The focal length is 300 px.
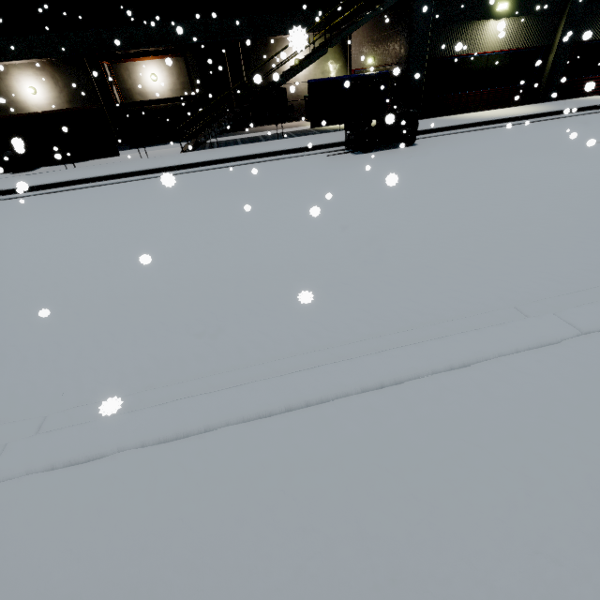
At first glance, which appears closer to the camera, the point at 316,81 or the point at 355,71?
the point at 316,81

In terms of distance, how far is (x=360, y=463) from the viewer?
2029mm

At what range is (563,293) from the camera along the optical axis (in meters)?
3.66

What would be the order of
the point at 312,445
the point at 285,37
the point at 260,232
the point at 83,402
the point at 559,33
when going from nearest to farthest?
the point at 312,445, the point at 83,402, the point at 260,232, the point at 559,33, the point at 285,37

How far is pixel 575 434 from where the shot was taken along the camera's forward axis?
80.7 inches

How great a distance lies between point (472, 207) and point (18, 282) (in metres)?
8.67

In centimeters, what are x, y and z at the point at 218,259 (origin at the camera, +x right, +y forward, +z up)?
(-143, 529, 72)

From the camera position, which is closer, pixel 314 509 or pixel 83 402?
pixel 314 509

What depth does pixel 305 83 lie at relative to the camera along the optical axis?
67.2ft

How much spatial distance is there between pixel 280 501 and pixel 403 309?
2.56 metres

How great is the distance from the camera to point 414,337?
125 inches

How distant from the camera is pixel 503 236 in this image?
4973 mm

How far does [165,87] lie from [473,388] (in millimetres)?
23939

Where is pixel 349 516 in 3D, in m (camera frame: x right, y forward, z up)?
(0.29, 1.79, -1.29)

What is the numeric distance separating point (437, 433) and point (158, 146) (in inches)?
805

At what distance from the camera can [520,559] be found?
1576 millimetres

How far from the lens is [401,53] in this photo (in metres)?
14.3

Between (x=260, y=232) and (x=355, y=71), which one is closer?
(x=260, y=232)

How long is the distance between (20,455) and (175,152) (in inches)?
631

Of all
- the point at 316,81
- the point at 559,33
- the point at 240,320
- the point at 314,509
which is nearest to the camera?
the point at 314,509

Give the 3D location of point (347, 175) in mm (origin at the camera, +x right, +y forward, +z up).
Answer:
(1414, 8961, 3710)

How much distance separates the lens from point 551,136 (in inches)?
420

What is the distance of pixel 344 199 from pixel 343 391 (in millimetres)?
5791
